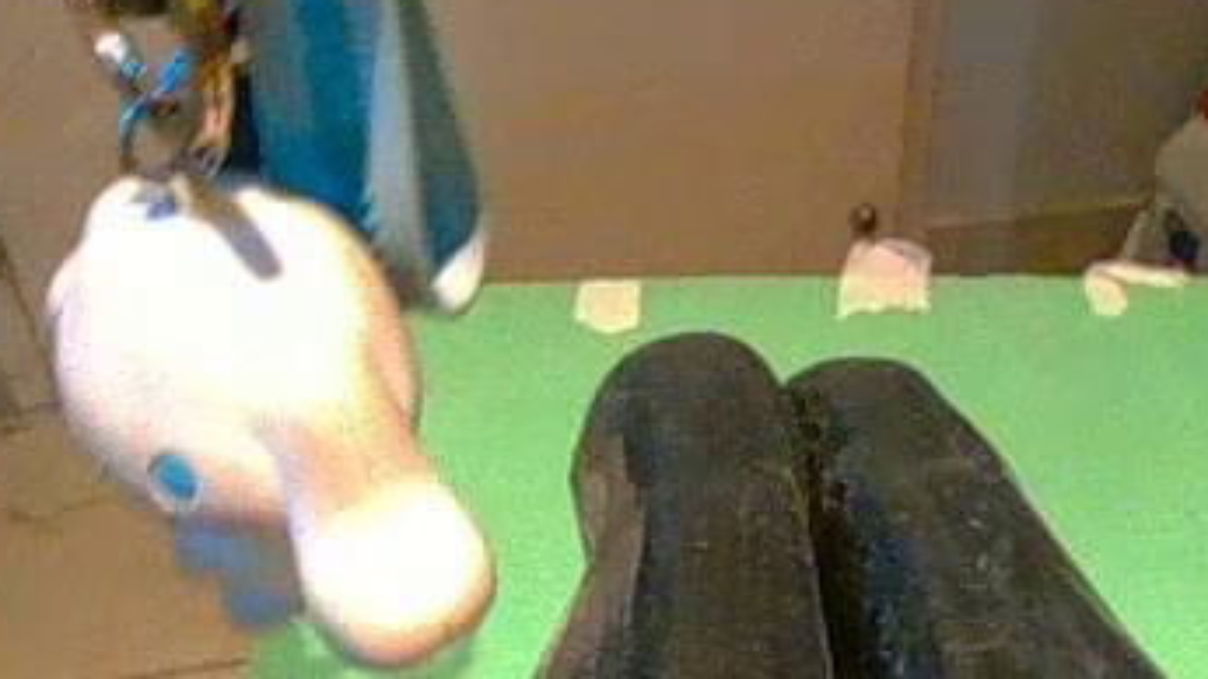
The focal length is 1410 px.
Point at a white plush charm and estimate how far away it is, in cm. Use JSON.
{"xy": [264, 421], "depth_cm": 11.6}
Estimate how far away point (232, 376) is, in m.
0.117
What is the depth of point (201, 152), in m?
0.118
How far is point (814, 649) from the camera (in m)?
0.068
